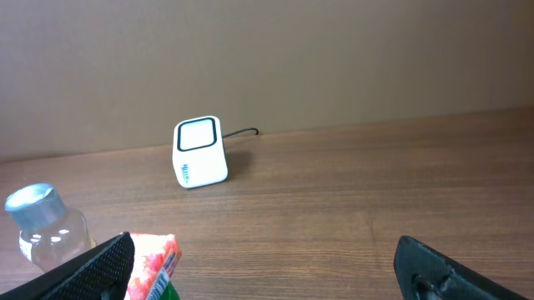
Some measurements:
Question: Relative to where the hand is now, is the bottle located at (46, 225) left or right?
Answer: left

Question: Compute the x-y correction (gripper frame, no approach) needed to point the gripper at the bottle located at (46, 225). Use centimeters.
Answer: 16.6 to the left, then 6.6 down

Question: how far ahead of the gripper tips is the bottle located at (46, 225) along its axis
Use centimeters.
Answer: 8.8

